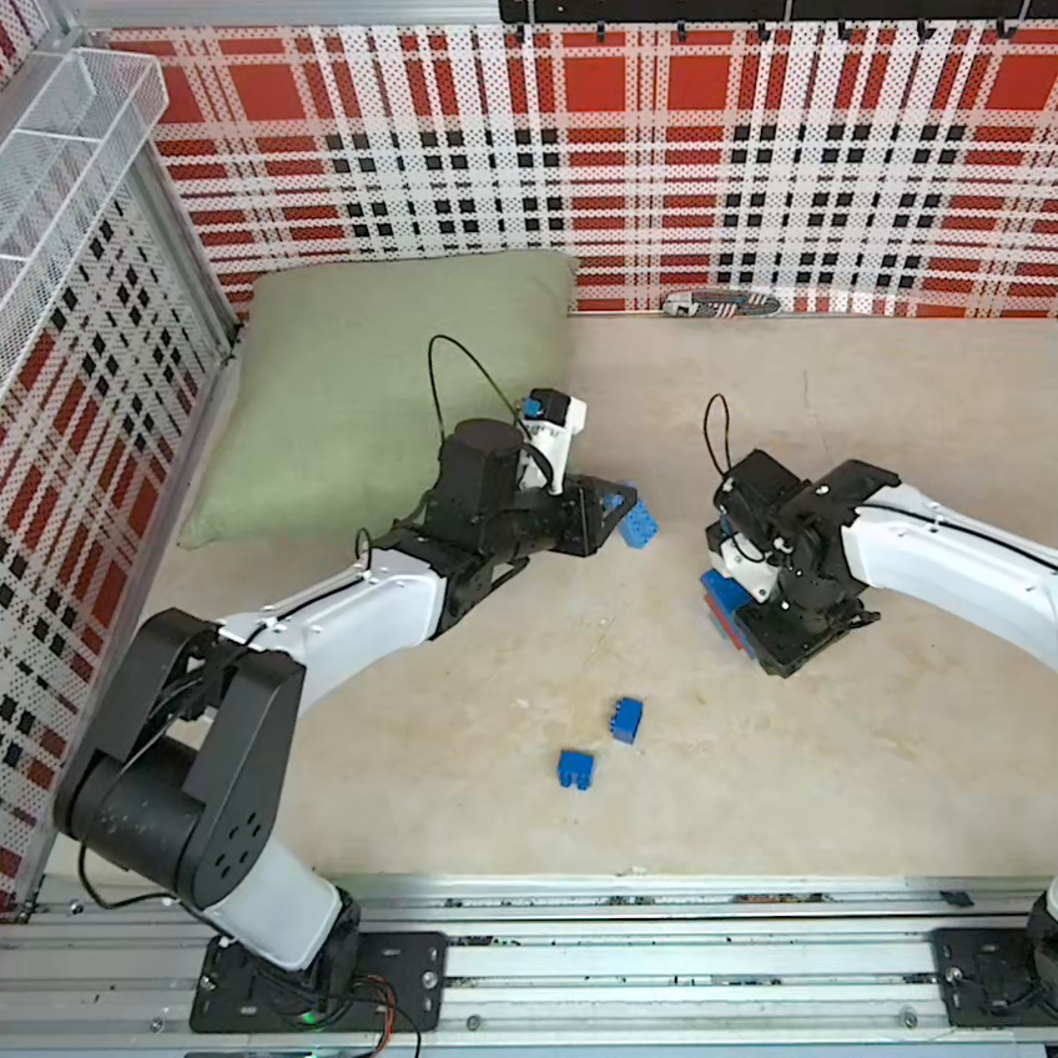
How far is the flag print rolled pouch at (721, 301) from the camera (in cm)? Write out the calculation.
Endpoints: (663, 301), (779, 301)
Actual span ≈ 15.7 cm
Span in pixels = 779 - 663 = 116 px
Focal length ≈ 910 px
Distance from the camera = focal length × actual span / span in pixels = 910 × 15.7 / 116 = 123.2 cm
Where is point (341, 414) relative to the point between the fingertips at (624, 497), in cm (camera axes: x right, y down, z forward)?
-30.2, -8.0, 8.4
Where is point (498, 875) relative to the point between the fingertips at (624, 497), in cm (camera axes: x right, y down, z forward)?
-11.2, 32.9, -8.0
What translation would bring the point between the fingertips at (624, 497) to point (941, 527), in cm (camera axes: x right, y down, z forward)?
20.4, -0.9, -30.1
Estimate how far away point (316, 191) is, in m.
1.12
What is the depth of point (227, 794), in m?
0.45
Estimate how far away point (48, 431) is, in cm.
90.6
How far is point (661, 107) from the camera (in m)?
1.04
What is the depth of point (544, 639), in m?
0.95
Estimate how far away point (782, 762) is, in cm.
87.1
